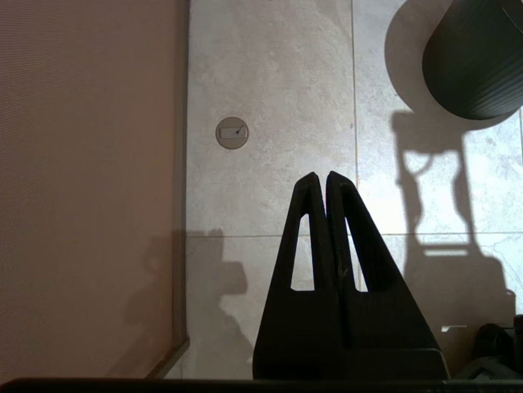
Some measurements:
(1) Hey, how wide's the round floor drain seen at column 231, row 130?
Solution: The round floor drain seen at column 231, row 130: about 2.3 in.
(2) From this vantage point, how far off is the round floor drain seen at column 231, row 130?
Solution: Close to 25.0 in.
